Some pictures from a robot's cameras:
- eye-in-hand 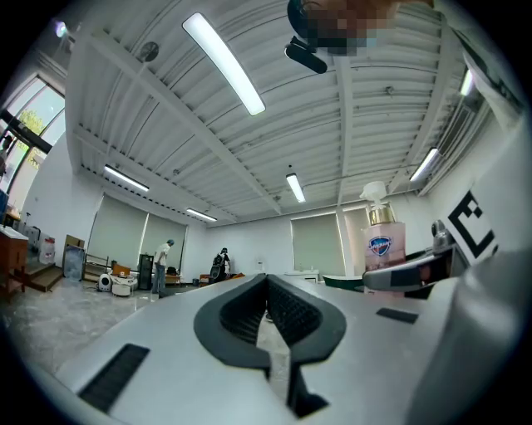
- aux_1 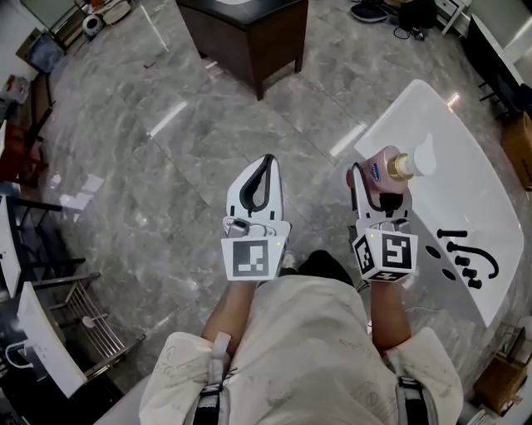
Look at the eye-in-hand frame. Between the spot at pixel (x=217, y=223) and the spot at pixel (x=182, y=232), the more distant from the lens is the spot at pixel (x=217, y=223).
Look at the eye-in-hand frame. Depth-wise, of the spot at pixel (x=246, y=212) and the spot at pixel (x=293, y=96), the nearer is the spot at pixel (x=293, y=96).
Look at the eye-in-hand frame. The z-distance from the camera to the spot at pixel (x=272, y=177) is 282 centimetres.
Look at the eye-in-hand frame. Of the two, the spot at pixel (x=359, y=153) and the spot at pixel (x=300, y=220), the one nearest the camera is the spot at pixel (x=359, y=153).
